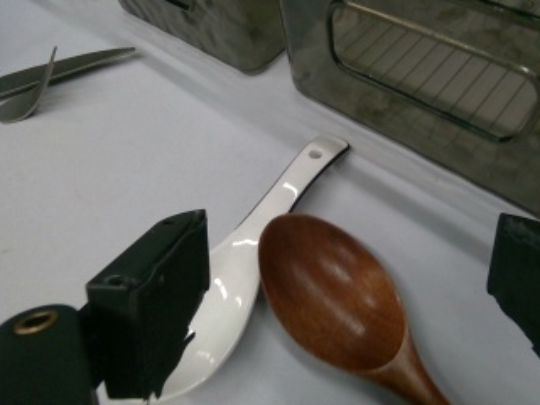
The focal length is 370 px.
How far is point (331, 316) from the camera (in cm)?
12.7
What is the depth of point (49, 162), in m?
0.20
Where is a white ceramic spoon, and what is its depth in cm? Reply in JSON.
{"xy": [250, 260], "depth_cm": 14.2}
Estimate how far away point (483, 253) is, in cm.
14.4
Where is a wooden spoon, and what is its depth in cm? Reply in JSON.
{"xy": [334, 296], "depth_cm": 13.0}
